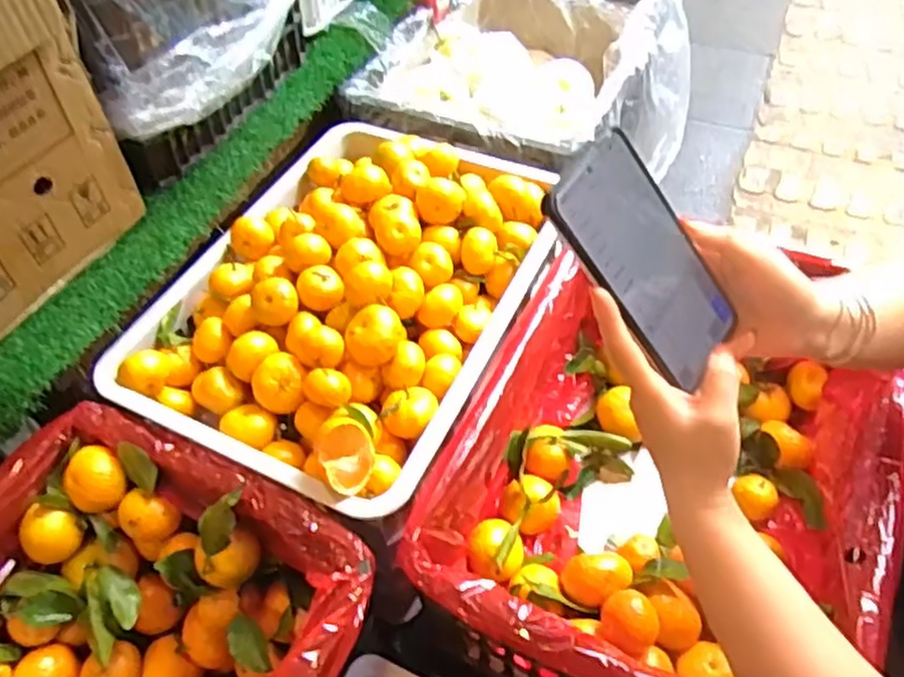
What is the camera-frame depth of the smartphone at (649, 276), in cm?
43.5
